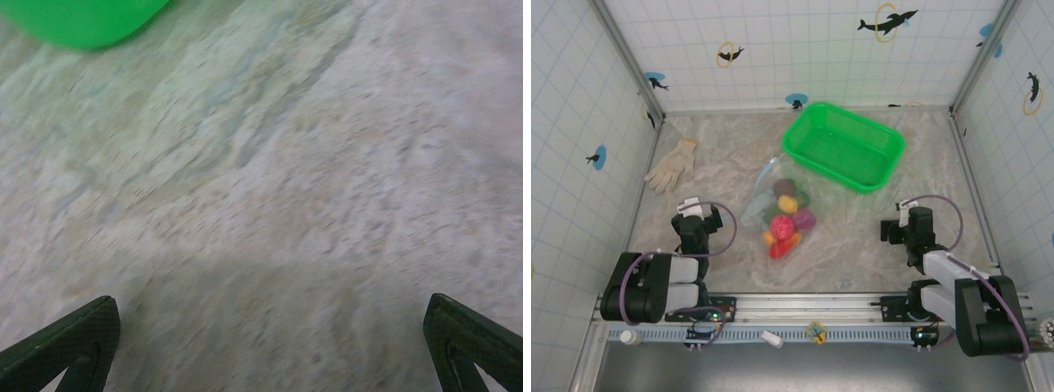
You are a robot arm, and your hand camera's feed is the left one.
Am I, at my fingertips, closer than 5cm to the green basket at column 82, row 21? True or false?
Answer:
False
